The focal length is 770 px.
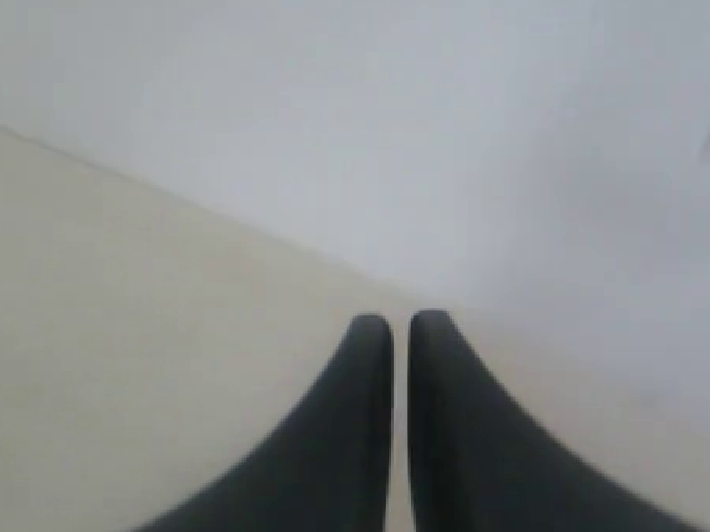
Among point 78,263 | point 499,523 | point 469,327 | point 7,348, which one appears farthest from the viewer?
point 469,327

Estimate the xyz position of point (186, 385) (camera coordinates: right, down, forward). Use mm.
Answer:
(-100, 71, 478)

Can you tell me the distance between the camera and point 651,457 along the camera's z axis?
611 mm

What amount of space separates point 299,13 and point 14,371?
340mm

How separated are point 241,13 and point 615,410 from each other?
0.451 meters

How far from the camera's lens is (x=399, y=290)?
69.2 cm

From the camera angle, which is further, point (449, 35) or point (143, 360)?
point (449, 35)

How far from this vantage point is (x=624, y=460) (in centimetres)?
59.1

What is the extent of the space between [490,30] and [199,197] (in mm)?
292

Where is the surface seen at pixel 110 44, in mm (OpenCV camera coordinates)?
(-200, -182, 633)

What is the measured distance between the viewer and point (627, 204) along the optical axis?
0.658 meters

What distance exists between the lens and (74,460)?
399 millimetres

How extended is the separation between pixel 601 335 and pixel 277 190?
1.079 feet

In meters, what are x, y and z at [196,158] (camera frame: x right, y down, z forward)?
(-0.138, -0.094, 0.675)

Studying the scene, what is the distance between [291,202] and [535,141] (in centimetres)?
22.0

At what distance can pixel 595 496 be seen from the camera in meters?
0.068

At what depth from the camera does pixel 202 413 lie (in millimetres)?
461

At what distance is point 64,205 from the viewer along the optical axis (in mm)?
610

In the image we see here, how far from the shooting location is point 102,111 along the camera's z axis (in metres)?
0.662

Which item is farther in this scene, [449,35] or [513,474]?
[449,35]

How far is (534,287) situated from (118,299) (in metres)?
0.365

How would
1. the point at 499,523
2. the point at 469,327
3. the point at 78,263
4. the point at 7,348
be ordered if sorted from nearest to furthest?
the point at 499,523
the point at 7,348
the point at 78,263
the point at 469,327

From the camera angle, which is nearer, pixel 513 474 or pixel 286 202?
pixel 513 474
